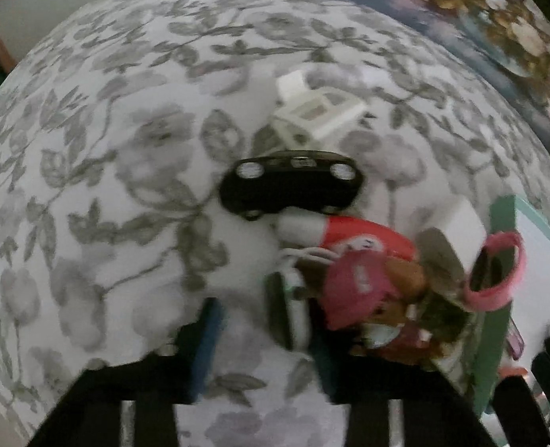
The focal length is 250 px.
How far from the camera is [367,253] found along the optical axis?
0.09m

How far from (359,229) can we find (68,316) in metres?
0.18

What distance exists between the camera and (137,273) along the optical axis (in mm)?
119

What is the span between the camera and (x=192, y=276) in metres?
0.12

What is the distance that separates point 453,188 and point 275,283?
0.527 feet

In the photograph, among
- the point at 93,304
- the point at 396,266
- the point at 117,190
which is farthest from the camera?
the point at 117,190

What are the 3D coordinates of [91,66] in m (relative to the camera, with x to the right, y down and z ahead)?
(-0.191, -0.176, 0.164)

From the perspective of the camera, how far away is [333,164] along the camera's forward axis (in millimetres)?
113

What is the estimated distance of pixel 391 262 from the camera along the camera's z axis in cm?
8.5

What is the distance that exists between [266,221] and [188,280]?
0.05 meters

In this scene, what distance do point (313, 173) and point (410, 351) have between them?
8.9 centimetres

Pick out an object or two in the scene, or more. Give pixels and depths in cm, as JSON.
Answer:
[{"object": "floral cloth", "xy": [100, 215], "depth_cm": 12.5}, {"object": "black toy car", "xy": [292, 185], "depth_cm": 11.1}, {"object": "pink cap", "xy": [355, 287], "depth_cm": 8.1}, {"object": "red-and-white tube", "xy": [363, 239], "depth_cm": 11.4}, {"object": "white strap", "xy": [287, 307], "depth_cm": 9.7}]

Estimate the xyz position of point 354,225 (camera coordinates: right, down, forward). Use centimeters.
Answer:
(3.9, 0.1, 11.6)

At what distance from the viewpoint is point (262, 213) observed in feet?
0.43

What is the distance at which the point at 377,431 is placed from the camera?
43mm

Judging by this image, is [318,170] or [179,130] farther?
[179,130]

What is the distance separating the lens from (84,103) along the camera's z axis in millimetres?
149

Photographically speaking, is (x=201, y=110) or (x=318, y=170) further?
(x=201, y=110)
